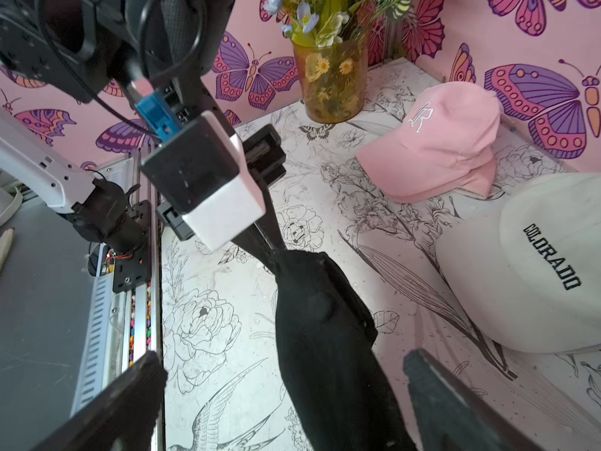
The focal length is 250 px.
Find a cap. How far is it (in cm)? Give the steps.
Position in the image: (546, 265)
Opposite edges: (543, 176), (543, 352)
Size in the image = 352 − 176 = 176 px
Actual size ≈ 21.1 cm
Depth = focal length × actual size / size in the image = 250 × 21.1 / 176 = 30.0 cm
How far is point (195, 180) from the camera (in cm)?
9.8
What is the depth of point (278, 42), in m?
0.641
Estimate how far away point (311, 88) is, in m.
0.549
